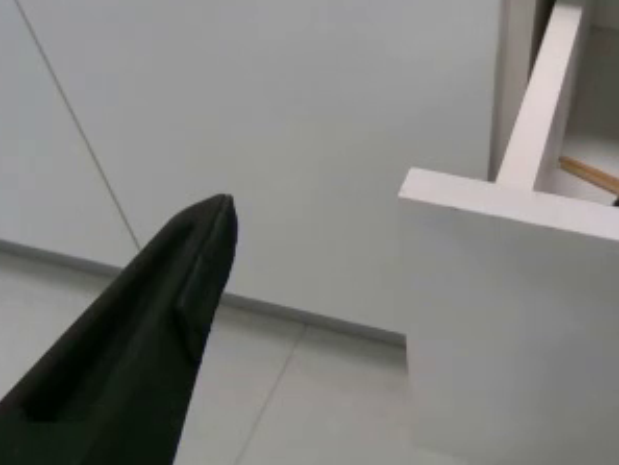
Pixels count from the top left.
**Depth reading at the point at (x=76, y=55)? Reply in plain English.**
Depth: 614 mm.

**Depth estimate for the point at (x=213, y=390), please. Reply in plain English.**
The depth is 828 mm.

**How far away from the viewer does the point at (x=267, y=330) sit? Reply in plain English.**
861 mm or so.

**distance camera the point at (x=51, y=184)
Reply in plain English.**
It's roughly 761 mm from the lens.

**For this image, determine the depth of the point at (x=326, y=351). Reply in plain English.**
I'd estimate 825 mm.

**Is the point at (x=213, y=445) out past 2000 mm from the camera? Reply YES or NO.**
NO

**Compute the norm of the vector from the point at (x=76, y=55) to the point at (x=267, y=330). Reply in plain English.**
It's about 389 mm.

